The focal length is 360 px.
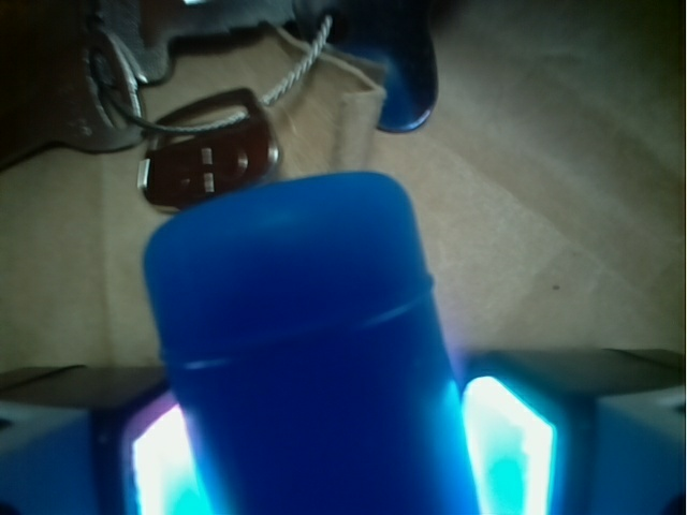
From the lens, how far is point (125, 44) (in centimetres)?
6.8

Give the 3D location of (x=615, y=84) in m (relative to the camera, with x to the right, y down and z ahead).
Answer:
(0.067, -0.041, 0.074)

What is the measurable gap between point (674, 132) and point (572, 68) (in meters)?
0.030

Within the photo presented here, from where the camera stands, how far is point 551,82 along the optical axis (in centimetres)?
7.4

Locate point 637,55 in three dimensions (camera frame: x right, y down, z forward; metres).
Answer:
(0.075, -0.050, 0.074)

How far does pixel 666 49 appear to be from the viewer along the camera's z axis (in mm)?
74

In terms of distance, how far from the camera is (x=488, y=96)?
0.074 m

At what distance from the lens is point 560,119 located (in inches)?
2.90

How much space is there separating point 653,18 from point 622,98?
1.14 inches

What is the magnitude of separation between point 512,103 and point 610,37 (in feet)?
0.109

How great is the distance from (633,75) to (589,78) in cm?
1.3

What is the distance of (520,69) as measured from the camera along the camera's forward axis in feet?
0.243

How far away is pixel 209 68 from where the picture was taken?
0.072m

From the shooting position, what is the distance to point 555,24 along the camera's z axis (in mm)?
74

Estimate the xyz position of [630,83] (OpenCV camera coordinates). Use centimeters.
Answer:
(7.1, -4.2, 7.4)

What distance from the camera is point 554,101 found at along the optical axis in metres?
0.074
